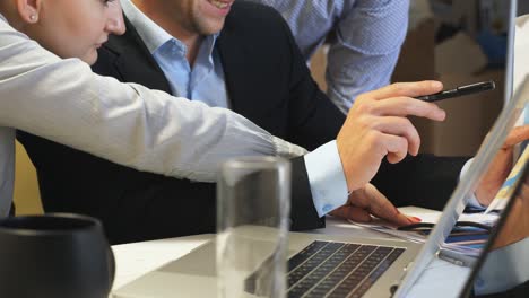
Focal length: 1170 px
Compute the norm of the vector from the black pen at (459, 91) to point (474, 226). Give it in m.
0.16 metres

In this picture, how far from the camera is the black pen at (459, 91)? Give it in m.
1.38 metres

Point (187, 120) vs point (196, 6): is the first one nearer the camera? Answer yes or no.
yes

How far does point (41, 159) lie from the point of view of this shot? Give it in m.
1.58 metres

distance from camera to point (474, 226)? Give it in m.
1.40 metres

